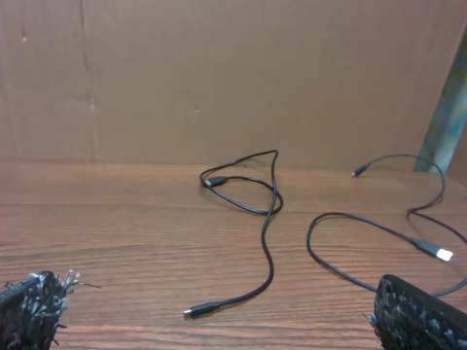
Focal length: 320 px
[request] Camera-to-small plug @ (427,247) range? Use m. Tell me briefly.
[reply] The camera is 0.422 meters from the small plug @ (427,247).
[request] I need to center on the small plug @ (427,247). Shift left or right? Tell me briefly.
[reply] It's right for the small plug @ (427,247).
